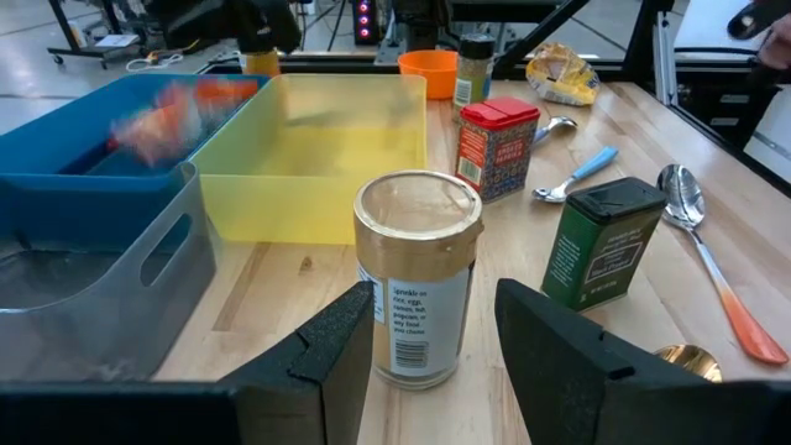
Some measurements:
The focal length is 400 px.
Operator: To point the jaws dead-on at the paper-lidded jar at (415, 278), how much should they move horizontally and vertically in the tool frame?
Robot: left by 0.3 cm, down by 2.5 cm
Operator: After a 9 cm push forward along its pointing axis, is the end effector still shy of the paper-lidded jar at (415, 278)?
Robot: no
